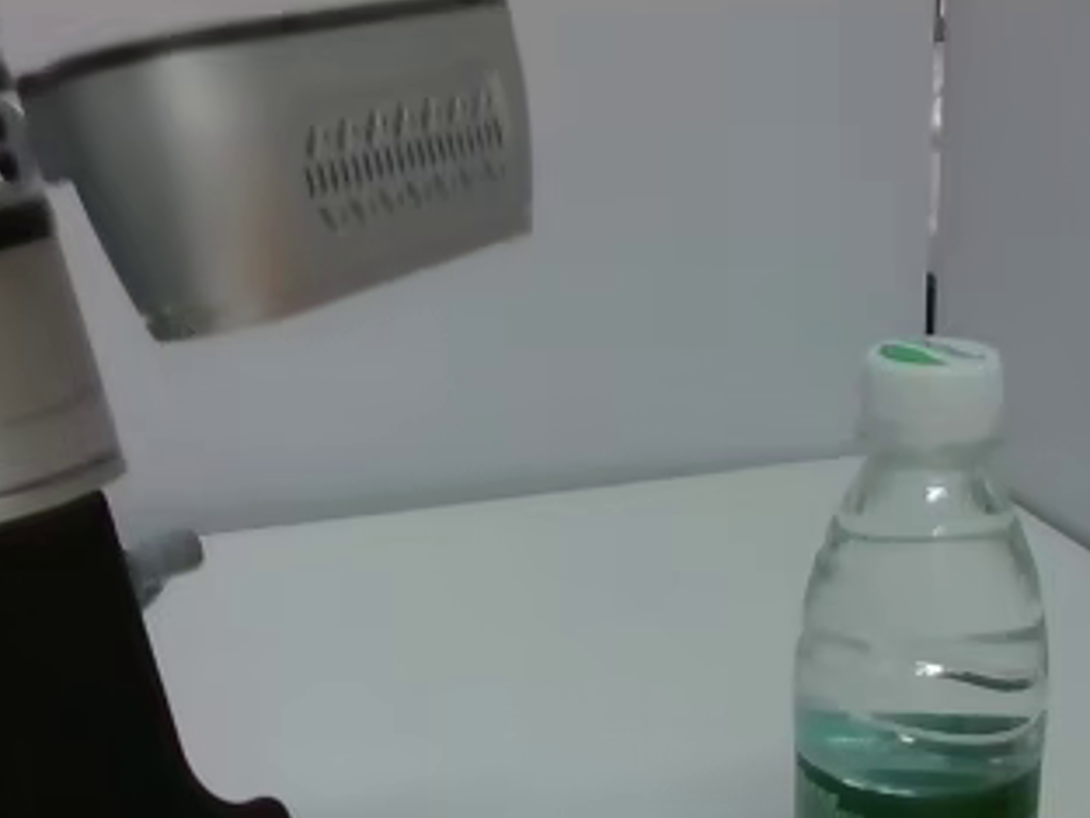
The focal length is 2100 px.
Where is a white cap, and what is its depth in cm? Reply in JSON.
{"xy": [931, 391], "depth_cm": 45.5}
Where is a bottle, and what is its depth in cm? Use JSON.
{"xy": [924, 610], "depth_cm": 47.2}
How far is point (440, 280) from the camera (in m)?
0.88
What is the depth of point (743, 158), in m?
0.90
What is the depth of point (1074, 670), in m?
0.75
